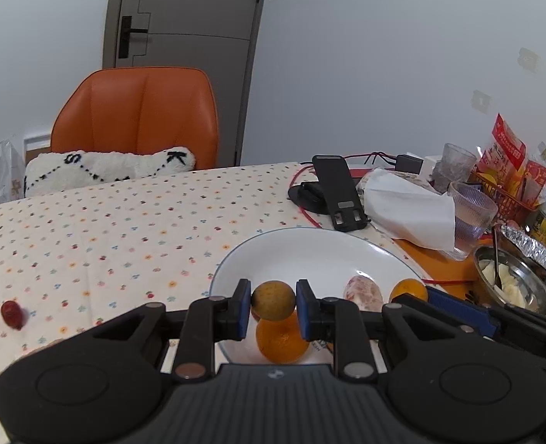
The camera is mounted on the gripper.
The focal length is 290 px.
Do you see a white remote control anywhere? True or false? False
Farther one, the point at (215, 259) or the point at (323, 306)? point at (215, 259)
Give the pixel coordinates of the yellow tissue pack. No yellow tissue pack visible
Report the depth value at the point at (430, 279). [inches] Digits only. 12.5
